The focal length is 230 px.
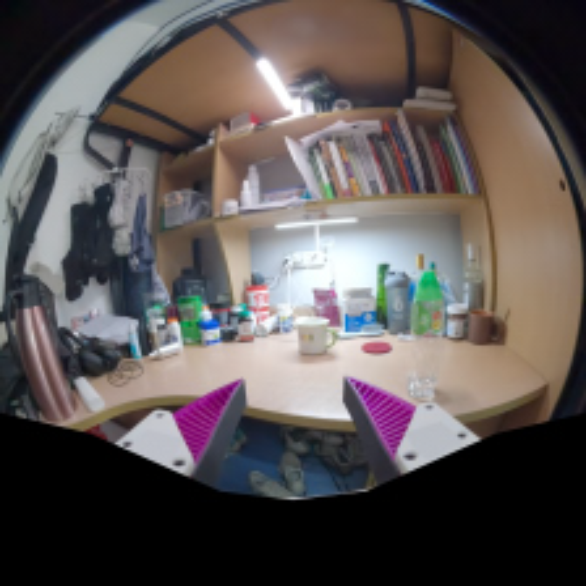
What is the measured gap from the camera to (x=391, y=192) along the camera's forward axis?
25.89 inches

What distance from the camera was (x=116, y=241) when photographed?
64.5 centimetres

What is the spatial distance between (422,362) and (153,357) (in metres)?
0.71

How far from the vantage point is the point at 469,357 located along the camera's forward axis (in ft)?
1.47

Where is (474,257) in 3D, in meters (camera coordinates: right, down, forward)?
(0.637, -0.120, 0.604)

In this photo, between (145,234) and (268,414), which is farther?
(145,234)

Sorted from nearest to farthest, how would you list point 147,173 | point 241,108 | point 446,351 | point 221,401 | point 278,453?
point 221,401 → point 446,351 → point 241,108 → point 147,173 → point 278,453

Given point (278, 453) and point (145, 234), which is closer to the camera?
point (145, 234)

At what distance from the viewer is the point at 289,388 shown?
0.45 m

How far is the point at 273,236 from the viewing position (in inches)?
44.87

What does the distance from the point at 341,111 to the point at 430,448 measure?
2.925 feet

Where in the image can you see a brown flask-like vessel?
(43, 362)

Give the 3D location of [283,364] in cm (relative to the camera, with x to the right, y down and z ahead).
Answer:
(-2.4, 19.1, 58.0)

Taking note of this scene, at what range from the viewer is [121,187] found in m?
0.62

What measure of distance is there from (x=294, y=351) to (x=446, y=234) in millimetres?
862

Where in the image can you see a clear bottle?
(153, 317)

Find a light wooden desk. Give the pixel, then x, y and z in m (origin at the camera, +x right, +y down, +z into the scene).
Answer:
(289,383), at (-0.009, 0.201, 0.477)

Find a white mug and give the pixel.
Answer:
[315,336]

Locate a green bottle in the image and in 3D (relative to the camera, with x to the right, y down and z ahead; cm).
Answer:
(430, 299), at (22.5, 1.3, 32.7)

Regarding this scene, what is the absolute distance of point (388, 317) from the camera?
759 mm

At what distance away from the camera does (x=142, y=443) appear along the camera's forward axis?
2.44 inches

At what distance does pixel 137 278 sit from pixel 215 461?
36.83 inches
